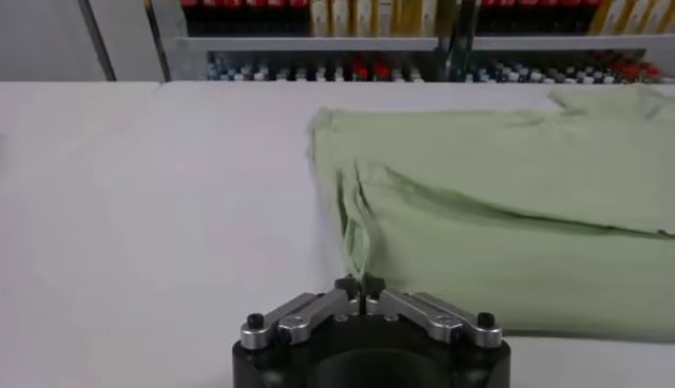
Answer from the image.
**Give me the depth of the surface at (617,135). Measure in inches. Digits only.**
16.8

**What's the depth to the surface at (141,141) in inches? Digits only.**
16.7

**The surface at (14,292) is how far from the camera in inches? Digits only.**
10.0

